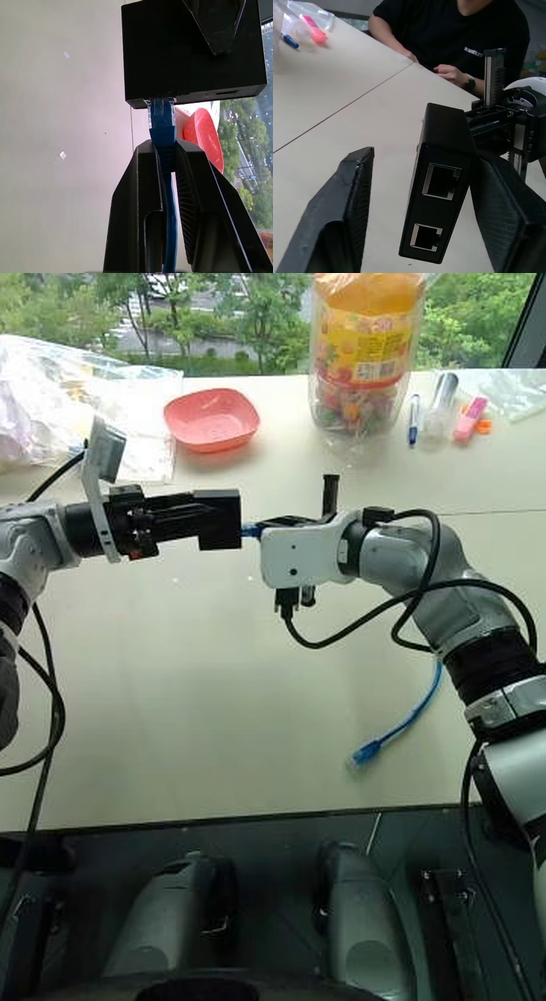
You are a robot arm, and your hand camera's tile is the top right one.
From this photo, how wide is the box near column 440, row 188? Close to 2.2 cm.
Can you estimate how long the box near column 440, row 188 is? 7.6 cm or so.
